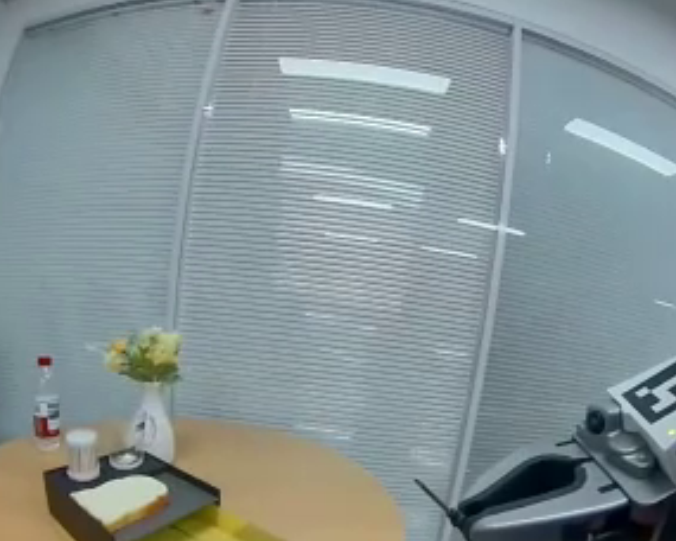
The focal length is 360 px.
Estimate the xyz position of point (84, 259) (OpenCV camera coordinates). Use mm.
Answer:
(-962, -88, 1260)

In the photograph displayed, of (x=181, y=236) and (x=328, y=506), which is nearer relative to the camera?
(x=328, y=506)

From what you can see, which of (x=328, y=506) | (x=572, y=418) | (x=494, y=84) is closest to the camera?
(x=328, y=506)

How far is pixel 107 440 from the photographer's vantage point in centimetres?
82.8

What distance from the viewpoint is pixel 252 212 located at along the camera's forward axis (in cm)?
125.7

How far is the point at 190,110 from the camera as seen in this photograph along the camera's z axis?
4.308 ft

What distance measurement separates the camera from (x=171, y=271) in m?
1.238

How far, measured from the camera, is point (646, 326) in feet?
3.794

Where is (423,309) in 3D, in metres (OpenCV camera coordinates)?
(0.290, 0.127, 1.197)

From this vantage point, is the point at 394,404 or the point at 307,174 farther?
the point at 307,174

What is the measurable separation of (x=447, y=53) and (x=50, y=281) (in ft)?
5.700

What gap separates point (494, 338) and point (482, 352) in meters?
0.068

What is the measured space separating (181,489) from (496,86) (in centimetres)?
158.7

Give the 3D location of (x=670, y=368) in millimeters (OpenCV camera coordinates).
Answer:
(231, 53, 184)

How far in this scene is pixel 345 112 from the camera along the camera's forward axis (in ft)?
4.241

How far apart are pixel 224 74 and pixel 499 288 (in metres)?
1.270

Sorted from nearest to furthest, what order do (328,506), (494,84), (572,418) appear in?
(328,506)
(572,418)
(494,84)

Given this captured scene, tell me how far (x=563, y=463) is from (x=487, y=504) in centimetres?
6.5

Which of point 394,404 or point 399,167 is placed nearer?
point 394,404

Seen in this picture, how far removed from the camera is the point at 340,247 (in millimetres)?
1232

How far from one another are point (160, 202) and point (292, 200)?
18.94 inches

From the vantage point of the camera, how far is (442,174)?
125.3 centimetres

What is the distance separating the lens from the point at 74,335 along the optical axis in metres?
1.224
